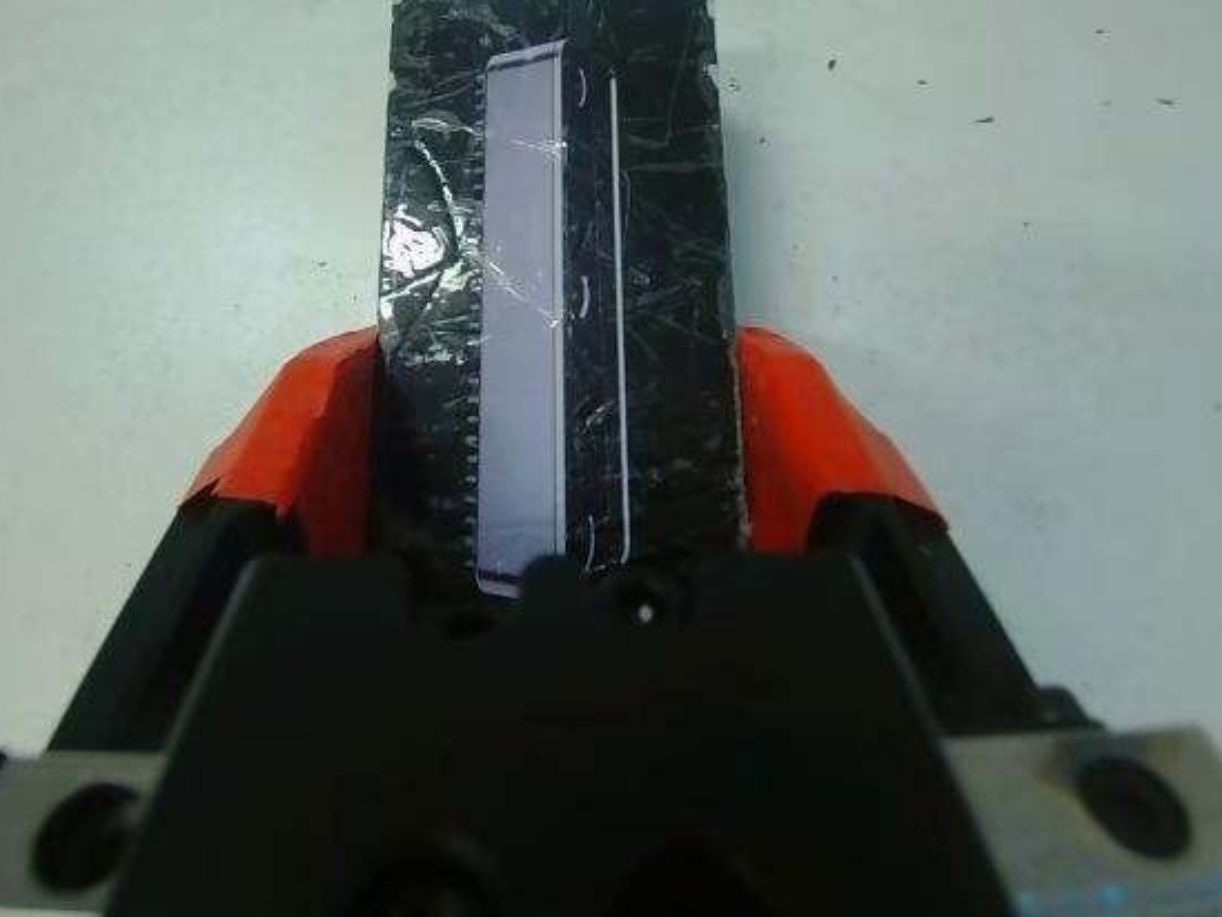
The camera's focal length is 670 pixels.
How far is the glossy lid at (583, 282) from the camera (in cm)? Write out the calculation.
Real size ≈ 6.2 cm
Edges: (380, 294), (731, 274)
Size in pixels = sqrt((731 - 380)^2 + (294 - 274)^2) = 352 px
Depth = focal length * real size / size in pixels = 670 * 6.2 / 352 = 11.8 cm
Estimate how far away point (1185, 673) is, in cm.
12.4
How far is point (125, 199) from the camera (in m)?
0.176
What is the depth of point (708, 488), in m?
0.108
